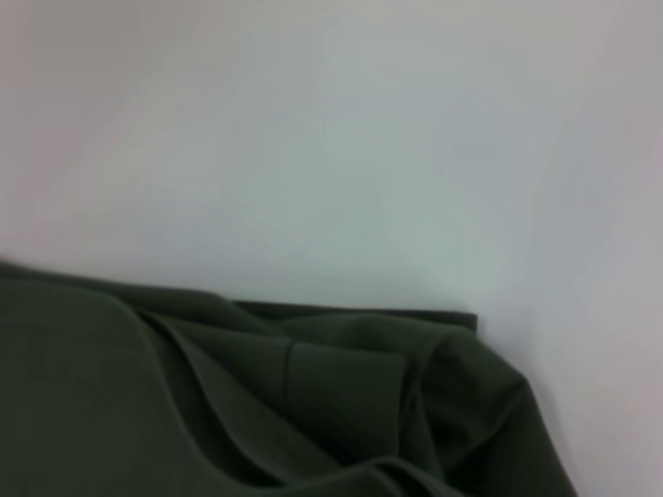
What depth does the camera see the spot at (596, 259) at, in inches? ~12.1 inches
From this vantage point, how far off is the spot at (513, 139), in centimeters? ~32.4 centimeters
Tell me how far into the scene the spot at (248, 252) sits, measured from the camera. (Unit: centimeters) ~30.8 centimeters
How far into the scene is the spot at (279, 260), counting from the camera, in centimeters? ~30.7 centimeters
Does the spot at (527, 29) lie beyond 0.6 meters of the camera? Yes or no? no
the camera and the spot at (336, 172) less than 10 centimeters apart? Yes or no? no
